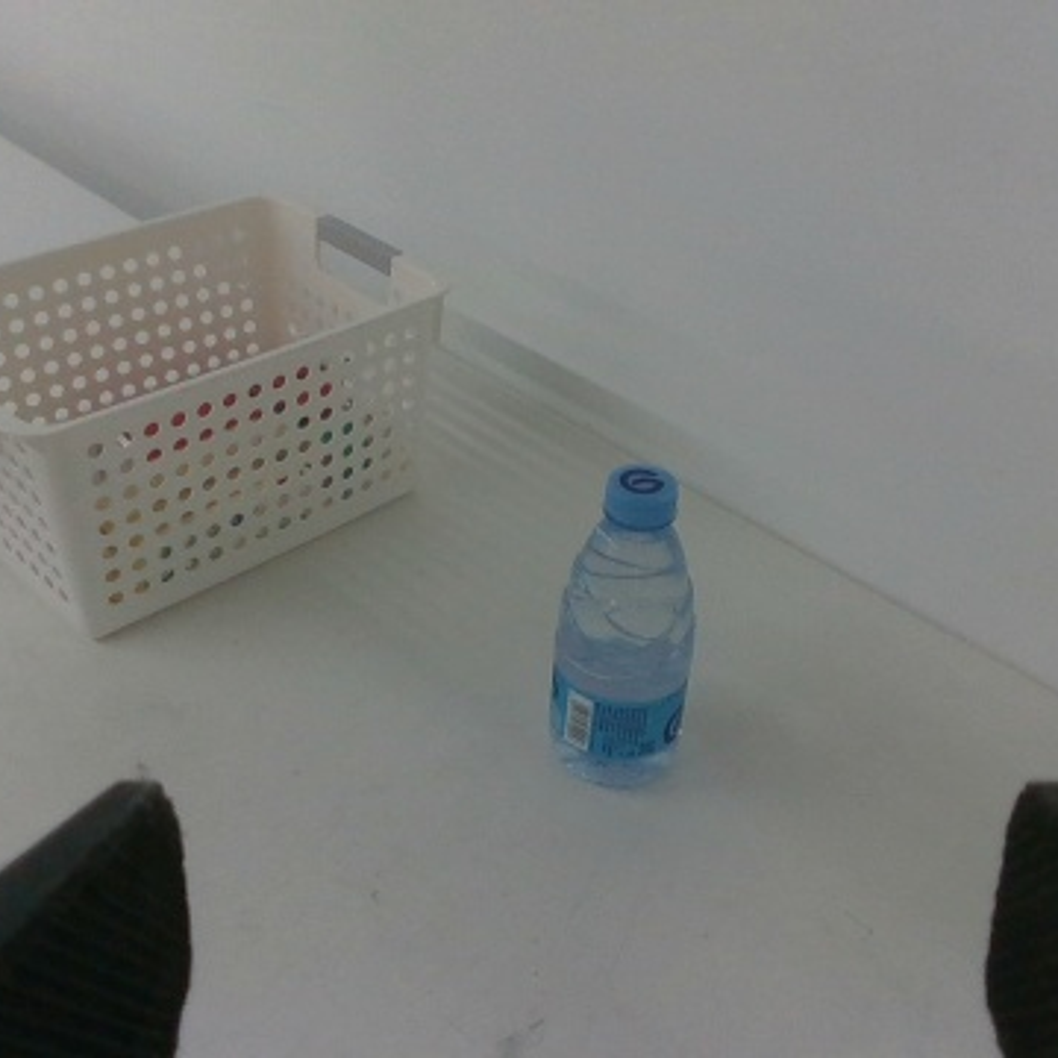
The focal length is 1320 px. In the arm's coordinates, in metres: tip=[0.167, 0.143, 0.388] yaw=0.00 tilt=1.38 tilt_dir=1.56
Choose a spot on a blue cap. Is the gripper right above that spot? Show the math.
Blue cap: pixel (642, 486)
Going straight down, the gripper lands: below the image
Offset right in the image ≈ 0.055 m
Offset up in the image ≈ 0.409 m
Image right, in the arm's axes = (cos(yaw), sin(yaw)) = (cos(0.00), sin(0.00)) = (1.000, 0.000)
Image up, in the arm's axes = (-sin(yaw), cos(yaw)) = (0.000, 1.000)
Move = offset right · image right + offset up · image up = 0.055 · (1.000, 0.000) + 0.409 · (0.000, 1.000) = (0.055, 0.409) m
New position = tip + move = (0.167, 0.143) + (0.055, 0.409) = (0.222, 0.552) m
Length of the move = √(0.055² + 0.409²) = 0.413 m
Lined up (within 0.02 m)? 0.413 ≥ 0.02, so no
